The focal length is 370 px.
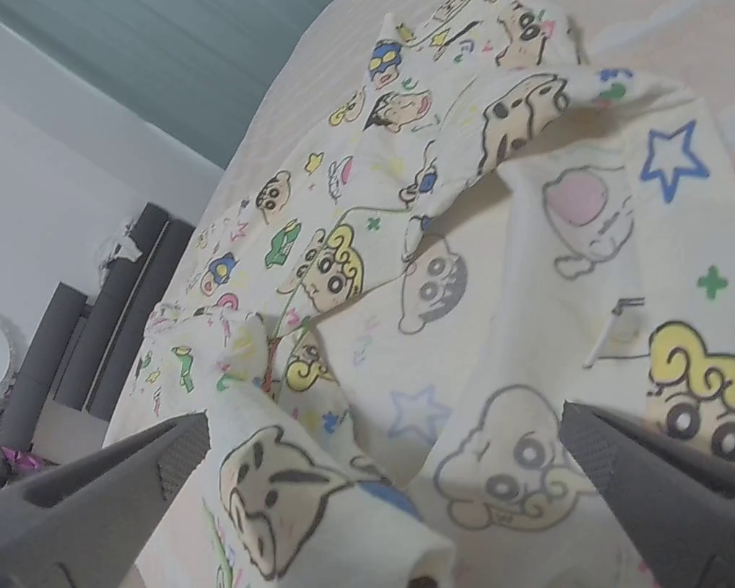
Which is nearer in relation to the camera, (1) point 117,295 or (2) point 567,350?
(2) point 567,350

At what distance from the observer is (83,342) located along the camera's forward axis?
5.399 ft

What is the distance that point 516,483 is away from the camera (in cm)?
9.2

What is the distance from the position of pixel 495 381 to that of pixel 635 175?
0.078 m

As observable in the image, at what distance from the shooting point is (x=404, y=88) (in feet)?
0.823

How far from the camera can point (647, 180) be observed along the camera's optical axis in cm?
9.5

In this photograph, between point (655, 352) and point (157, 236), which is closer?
point (655, 352)

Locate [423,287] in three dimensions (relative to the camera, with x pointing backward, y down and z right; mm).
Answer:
(-166, -3, 25)

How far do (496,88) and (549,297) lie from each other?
98 millimetres

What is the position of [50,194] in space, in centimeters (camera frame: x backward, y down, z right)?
(-165.6, -48.2, -178.4)

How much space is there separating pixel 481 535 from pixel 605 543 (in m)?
0.033

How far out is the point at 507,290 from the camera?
104 mm

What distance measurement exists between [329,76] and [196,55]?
1.588 metres

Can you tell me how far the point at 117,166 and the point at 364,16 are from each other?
77.44 inches

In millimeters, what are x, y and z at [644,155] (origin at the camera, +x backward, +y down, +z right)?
(-97, -41, 90)

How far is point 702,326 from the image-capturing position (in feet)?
0.239

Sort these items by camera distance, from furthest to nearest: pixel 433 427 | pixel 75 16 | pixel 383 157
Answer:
pixel 75 16, pixel 383 157, pixel 433 427

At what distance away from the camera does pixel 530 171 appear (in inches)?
4.56

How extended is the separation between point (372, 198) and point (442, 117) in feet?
0.207

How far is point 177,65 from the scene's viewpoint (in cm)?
159.2

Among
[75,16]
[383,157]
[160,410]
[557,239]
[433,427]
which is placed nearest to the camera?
[557,239]

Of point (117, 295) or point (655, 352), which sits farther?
point (117, 295)

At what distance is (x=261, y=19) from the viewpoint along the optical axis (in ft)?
4.397
